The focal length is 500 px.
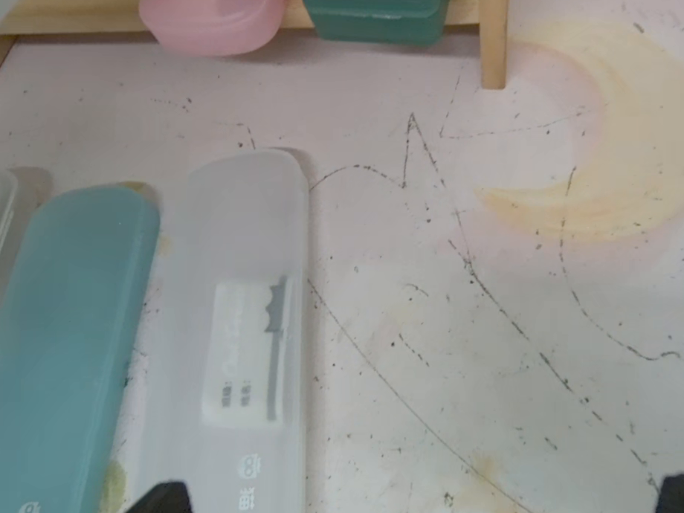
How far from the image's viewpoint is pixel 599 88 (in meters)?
0.28

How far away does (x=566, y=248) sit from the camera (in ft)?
0.82

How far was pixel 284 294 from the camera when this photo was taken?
0.887 ft

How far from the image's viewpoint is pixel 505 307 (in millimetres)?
248

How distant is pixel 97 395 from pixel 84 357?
0.02 metres

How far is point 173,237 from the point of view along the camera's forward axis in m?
0.32

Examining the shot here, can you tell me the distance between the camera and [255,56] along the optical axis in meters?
0.36

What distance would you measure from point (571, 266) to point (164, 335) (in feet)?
0.73

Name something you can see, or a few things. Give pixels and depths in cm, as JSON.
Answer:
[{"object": "end case", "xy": [244, 386], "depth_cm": 25.6}]

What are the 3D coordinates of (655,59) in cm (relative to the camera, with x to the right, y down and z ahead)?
(19.4, -11.4, 27.6)

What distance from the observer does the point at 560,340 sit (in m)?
0.23

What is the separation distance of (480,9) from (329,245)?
0.14 meters

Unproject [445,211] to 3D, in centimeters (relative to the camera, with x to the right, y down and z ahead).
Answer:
(6.0, -2.4, 27.7)

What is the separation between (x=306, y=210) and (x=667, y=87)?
0.23 metres

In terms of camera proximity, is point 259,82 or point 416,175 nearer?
point 416,175

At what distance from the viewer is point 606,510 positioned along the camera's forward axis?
8.03 inches

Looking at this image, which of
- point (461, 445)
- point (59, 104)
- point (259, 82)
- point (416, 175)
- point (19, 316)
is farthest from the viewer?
point (59, 104)

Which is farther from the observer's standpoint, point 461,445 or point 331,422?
point 331,422
